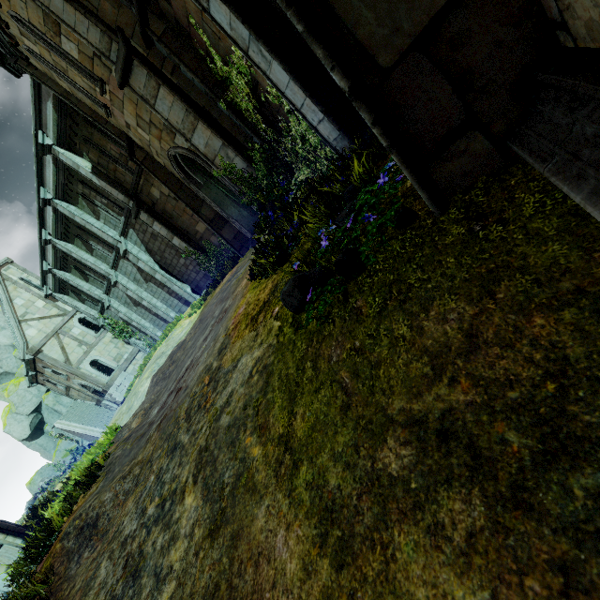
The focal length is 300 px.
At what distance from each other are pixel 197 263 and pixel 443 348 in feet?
50.3

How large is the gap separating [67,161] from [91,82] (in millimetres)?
7078

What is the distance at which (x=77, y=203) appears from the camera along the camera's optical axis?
1641 centimetres

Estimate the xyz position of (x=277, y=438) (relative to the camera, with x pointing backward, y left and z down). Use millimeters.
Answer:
(-2029, 155, 935)

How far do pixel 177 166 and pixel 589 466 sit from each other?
38.5 ft

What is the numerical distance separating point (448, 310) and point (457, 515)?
0.86m

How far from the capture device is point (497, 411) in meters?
1.14

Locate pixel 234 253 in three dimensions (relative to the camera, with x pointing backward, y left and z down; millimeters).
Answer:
(-13641, 2963, -2110)

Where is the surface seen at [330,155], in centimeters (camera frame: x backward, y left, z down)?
(-622, -63, -300)

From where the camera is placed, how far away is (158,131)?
30.2 ft

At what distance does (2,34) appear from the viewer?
8797 mm

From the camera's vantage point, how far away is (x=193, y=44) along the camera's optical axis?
730cm

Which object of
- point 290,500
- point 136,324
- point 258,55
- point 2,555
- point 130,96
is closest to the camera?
point 290,500

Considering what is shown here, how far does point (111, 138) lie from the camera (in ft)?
43.0

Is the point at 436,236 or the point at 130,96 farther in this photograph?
the point at 130,96

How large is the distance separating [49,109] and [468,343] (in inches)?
708

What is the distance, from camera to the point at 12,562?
5711 mm

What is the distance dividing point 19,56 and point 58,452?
126 ft

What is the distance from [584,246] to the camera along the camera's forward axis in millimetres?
1226

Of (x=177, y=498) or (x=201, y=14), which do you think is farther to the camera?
(x=201, y=14)

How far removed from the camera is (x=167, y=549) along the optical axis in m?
2.43

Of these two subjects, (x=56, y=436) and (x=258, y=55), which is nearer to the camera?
(x=258, y=55)

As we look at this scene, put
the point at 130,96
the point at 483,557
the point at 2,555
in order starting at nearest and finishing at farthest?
the point at 483,557 → the point at 2,555 → the point at 130,96
